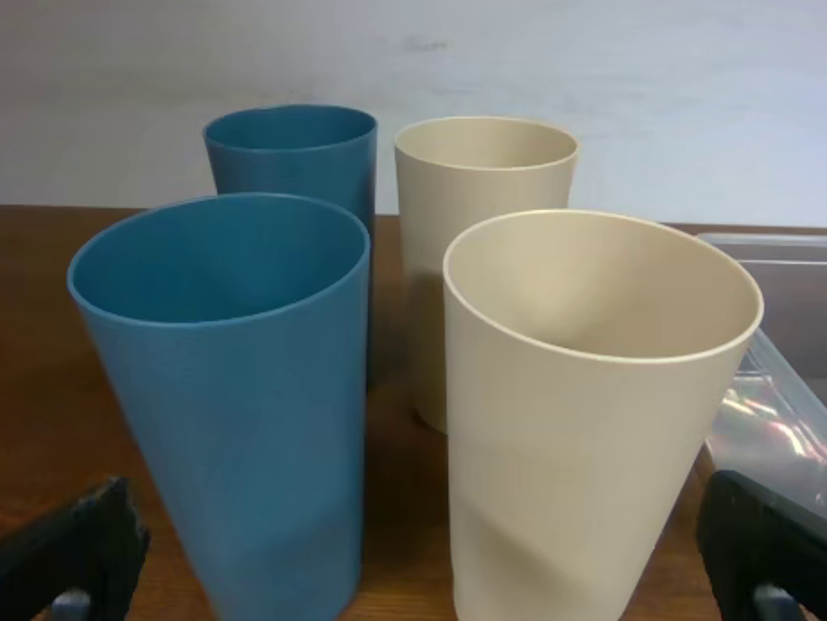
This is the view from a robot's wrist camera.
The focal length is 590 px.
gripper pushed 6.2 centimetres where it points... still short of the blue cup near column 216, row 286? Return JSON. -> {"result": true}
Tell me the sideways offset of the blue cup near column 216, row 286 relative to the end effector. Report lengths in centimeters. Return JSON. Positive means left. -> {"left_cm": 8.2}
